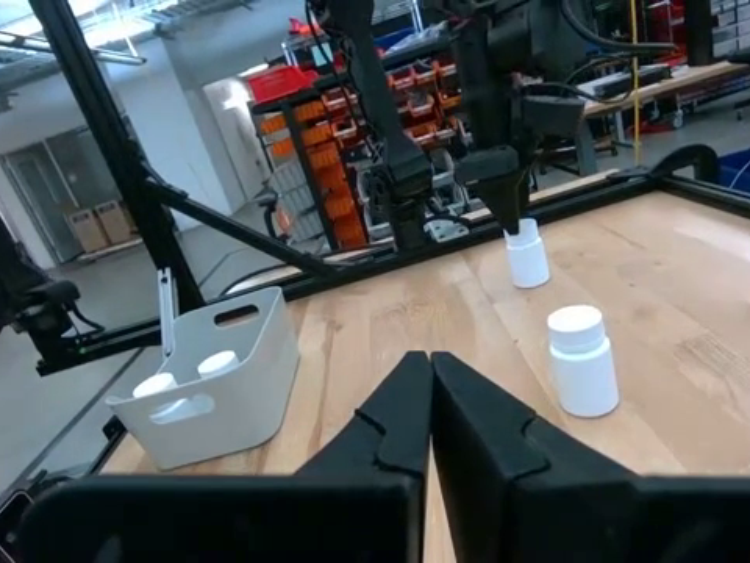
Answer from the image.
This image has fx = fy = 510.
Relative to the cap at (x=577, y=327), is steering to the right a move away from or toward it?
toward
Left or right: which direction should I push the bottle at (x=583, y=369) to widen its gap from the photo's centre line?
right
